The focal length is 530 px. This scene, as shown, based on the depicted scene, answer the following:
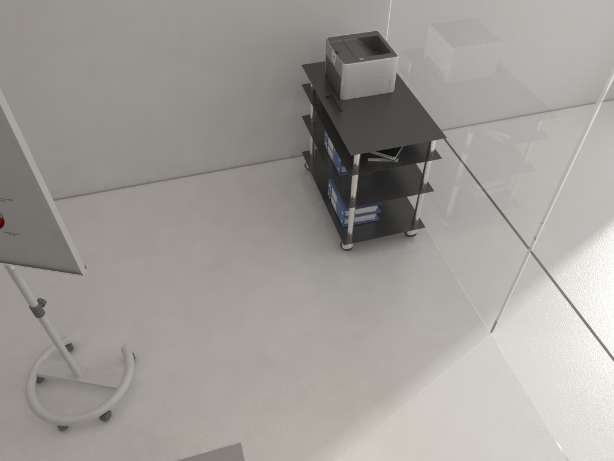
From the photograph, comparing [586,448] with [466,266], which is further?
[466,266]

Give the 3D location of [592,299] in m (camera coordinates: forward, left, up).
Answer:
(2.19, -1.18, -0.29)

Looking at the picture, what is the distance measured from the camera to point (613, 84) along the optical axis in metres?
1.87

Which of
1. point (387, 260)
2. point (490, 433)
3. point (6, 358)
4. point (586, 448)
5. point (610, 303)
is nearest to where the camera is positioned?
point (610, 303)

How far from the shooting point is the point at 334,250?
3.52 meters

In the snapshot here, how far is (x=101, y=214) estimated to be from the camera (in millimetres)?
3745

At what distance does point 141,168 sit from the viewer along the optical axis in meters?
3.87

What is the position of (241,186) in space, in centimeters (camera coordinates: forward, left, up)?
(395, 48, 32)

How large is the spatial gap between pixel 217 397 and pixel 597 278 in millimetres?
1900

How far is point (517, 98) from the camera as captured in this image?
2401 mm

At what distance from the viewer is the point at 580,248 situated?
2.20 meters

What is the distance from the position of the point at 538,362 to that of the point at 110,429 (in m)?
2.18

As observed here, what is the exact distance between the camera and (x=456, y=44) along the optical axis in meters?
2.81

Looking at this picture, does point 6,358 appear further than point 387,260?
No

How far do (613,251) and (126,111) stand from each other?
2.92 meters

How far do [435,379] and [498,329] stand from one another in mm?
463

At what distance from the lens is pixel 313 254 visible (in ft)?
11.5

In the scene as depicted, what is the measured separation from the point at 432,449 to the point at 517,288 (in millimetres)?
912

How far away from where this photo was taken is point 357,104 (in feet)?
10.4

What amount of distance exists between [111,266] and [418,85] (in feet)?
7.42

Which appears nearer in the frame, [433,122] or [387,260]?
[433,122]

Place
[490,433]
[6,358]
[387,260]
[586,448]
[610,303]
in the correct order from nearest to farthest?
1. [610,303]
2. [586,448]
3. [490,433]
4. [6,358]
5. [387,260]

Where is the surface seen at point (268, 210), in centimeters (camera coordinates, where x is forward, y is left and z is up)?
(377, 27, 14)
